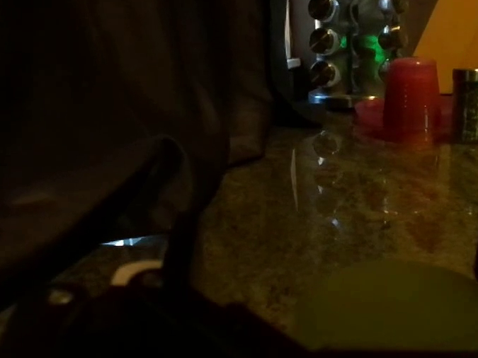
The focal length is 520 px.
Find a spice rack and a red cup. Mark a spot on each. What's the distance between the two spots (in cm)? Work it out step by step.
Spice rack: at (350, 10), depth: about 89.5 cm
Red cup: at (411, 97), depth: about 65.5 cm
Offset across the image: about 18.8 cm
Depth offset = 89.5 - 65.5 = 24.0 cm
Straight-line distance = sqrt(offset across the image^2 + depth offset^2) = sqrt(18.8^2 + 24.0^2) = 30.5 cm
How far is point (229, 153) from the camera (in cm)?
61.6
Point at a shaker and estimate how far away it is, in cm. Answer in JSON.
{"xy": [471, 105], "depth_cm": 62.4}
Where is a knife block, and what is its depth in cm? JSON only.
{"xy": [457, 22], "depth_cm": 96.1}
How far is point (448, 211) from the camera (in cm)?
42.9
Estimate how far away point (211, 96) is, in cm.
68.0
